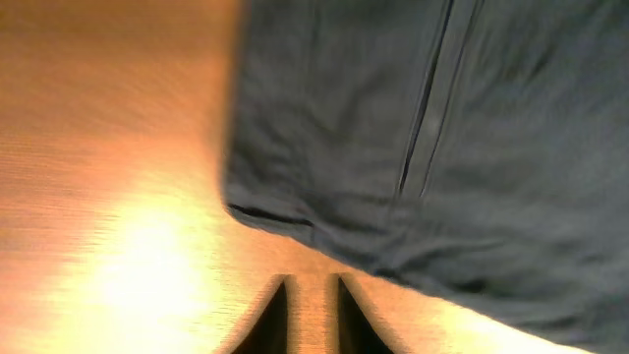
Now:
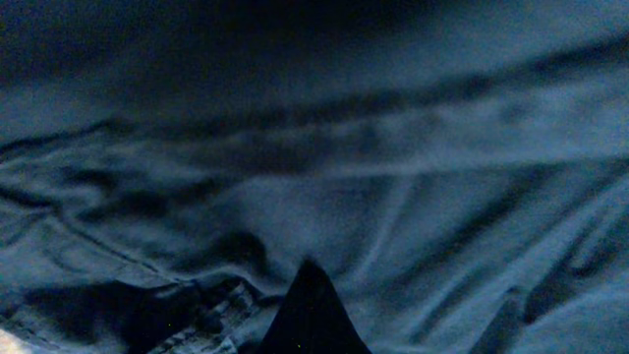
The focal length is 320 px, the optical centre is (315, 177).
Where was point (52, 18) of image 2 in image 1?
out of view
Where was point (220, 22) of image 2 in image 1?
out of view
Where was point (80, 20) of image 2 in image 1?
out of view
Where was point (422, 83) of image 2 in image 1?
out of view
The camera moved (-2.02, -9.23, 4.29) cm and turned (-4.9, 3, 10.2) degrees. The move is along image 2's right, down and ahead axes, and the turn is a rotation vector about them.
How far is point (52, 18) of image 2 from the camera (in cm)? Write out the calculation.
Same point in image 1: out of view, so can't triangulate
Depth ≈ 8.2 cm
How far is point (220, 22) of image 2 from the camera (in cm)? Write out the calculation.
Same point in image 1: out of view, so can't triangulate
Depth ≈ 8.2 cm
